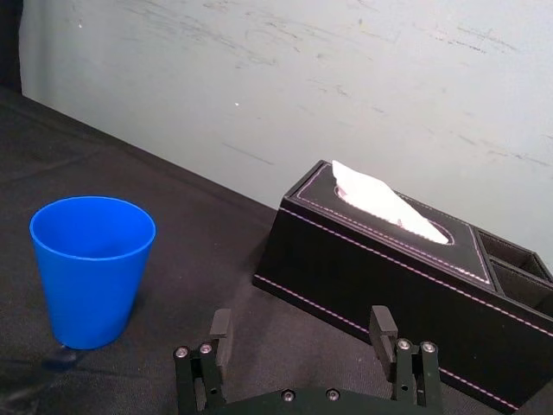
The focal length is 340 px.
When you look at this photo, can you tell me which of the two, the blue cup or the white tissue, is positioned farther away from the camera that took it?
A. the blue cup
B. the white tissue
=> B
Next, the distance between the white tissue @ (367, 194) and the tissue box @ (473, 294).
A. 6.3 centimetres
B. 11.4 centimetres
C. 37.5 centimetres
D. 20.7 centimetres
=> B
Need the blue cup's length.
A. 9.3 centimetres
B. 43.5 centimetres
C. 15.6 centimetres
D. 26.0 centimetres
=> A
